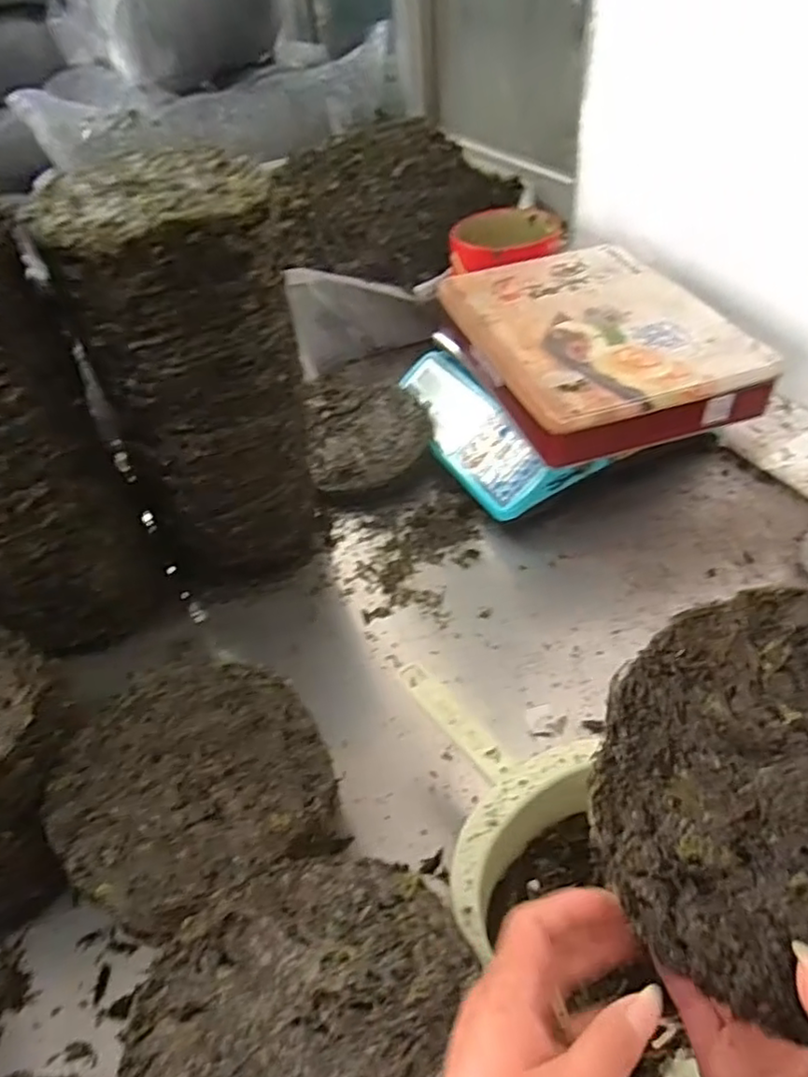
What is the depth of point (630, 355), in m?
0.764
